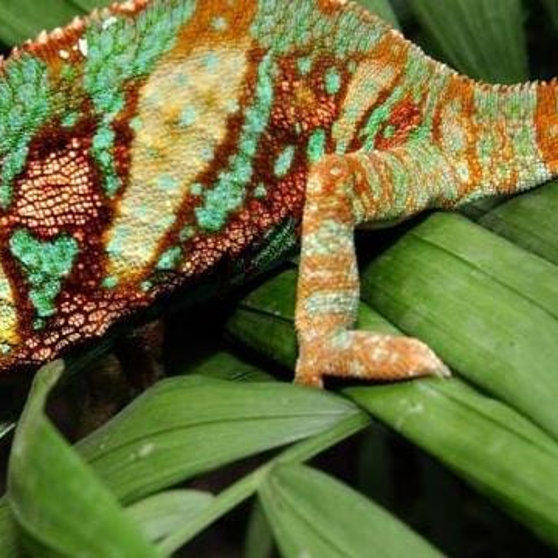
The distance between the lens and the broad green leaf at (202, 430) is 0.53 m.
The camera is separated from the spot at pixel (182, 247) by 0.62 m.
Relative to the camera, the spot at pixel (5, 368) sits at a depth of 0.65 m.
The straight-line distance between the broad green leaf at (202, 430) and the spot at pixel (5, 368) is 0.13 m.
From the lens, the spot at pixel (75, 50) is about 0.60 m away.
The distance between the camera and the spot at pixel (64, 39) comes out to 0.60 m.
